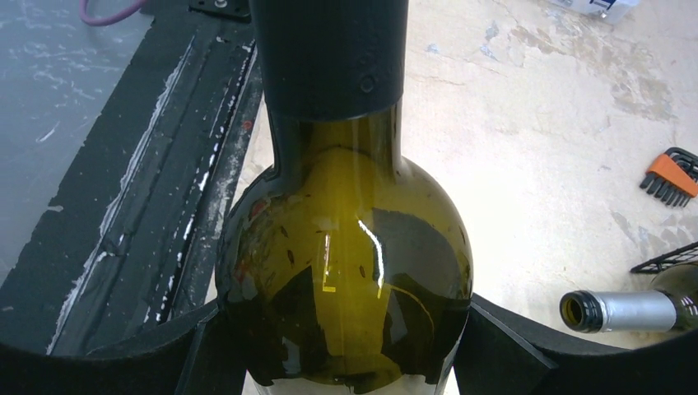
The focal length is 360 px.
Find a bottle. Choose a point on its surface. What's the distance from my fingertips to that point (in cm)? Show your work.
Where the fingertips would meet: pixel (349, 290), depth ≈ 14.6 cm
Bottle: pixel (345, 263), depth ≈ 8.1 cm
Forward = object depth - fingertip depth = 8.1 - 14.6 = -6.5 cm
Right of the fingertips ≈ 0.0 cm
Down from the fingertips ≈ -2.2 cm
Distance = √(forward² + right² + down²) = √((-6.5)² + 0.0² + (-2.2)²) = 6.9 cm
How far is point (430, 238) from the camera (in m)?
0.09
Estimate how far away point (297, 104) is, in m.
0.07
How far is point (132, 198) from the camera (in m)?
0.30
